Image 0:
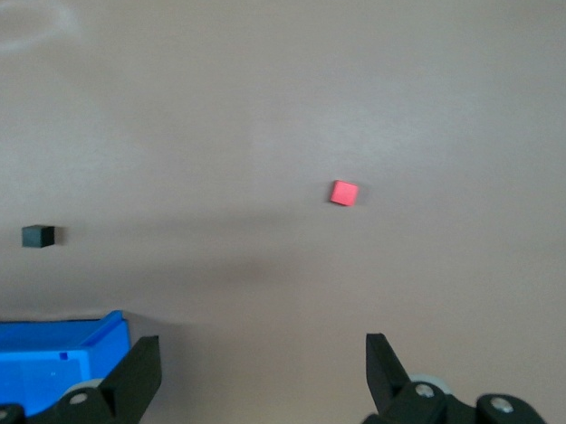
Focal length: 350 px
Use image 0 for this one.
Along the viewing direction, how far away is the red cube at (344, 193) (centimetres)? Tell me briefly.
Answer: The depth is 57.0 cm.
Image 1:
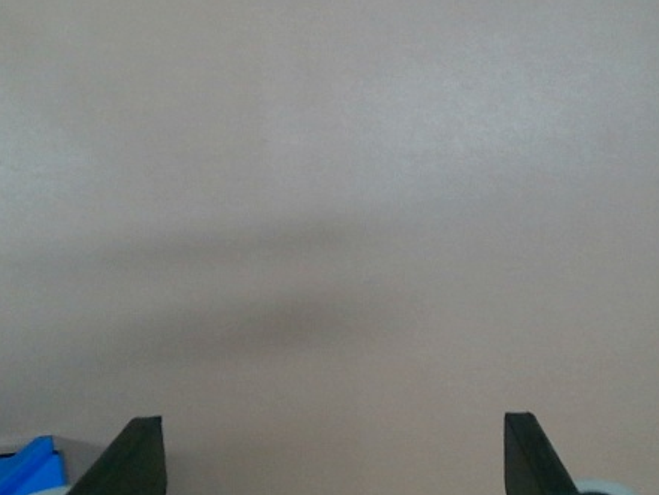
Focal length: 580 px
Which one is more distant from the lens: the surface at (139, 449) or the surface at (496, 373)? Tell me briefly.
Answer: Probably the surface at (496, 373).
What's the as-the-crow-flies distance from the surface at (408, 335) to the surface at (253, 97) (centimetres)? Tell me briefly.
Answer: 29.0 cm
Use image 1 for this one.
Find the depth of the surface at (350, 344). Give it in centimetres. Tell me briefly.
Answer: Its depth is about 61.1 cm.
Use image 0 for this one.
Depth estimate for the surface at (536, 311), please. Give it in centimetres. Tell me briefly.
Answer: Approximately 59.4 cm.
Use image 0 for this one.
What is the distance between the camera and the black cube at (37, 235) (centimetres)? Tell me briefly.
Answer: 60.9 cm, roughly.
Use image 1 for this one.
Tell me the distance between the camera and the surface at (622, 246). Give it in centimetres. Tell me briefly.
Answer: Around 56.9 cm.
